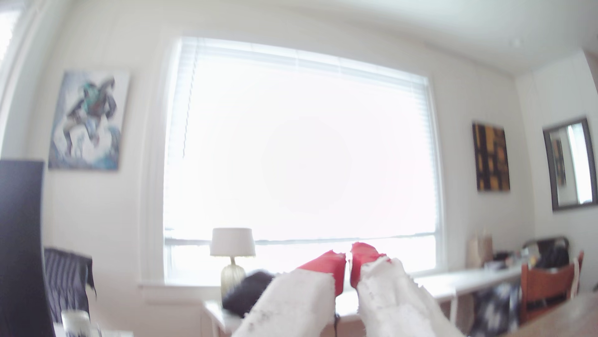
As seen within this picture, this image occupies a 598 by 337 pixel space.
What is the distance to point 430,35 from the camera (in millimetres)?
1761

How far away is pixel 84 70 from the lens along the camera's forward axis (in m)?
1.07

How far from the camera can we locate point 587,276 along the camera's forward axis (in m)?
1.47

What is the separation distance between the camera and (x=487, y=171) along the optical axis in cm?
178.9

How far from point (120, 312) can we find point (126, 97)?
0.71 meters

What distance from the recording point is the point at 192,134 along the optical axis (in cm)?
121.5

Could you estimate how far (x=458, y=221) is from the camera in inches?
63.85

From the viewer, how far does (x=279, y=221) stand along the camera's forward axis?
128.3 centimetres

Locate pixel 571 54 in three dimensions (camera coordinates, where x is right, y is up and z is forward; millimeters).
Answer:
(1579, 752, 1702)

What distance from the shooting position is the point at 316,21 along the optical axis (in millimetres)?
1537

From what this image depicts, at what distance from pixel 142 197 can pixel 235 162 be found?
0.34 m

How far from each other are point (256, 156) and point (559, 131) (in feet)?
5.72

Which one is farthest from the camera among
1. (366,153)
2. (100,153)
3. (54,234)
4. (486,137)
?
(486,137)

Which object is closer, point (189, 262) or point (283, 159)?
point (189, 262)

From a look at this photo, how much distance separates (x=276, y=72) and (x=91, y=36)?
0.76 meters

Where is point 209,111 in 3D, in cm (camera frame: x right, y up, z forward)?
(-35.5, 22.2, 125.8)

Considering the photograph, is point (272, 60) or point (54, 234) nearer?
point (54, 234)

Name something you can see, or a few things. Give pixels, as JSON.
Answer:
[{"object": "bright window", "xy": [300, 155]}]
